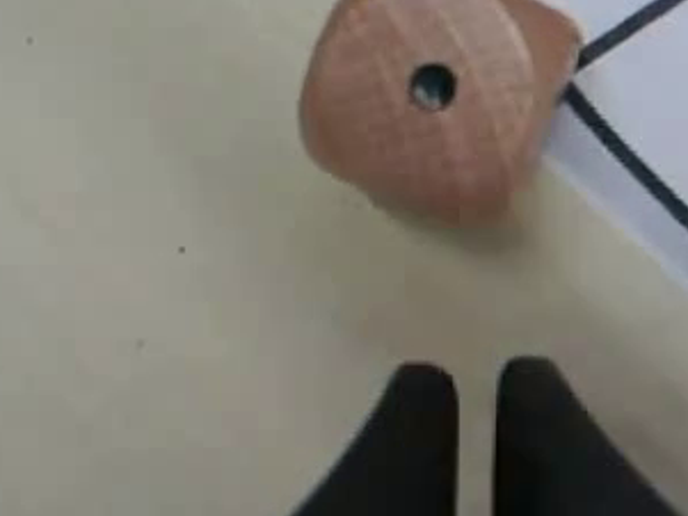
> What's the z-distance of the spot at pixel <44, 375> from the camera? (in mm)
about 175 mm
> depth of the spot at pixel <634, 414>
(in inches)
about 6.1 in
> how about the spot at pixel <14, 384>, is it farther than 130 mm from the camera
yes
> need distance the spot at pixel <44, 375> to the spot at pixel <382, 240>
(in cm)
about 5.5 cm
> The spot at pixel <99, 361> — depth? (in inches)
about 6.8 in
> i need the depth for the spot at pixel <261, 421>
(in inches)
about 6.6 in
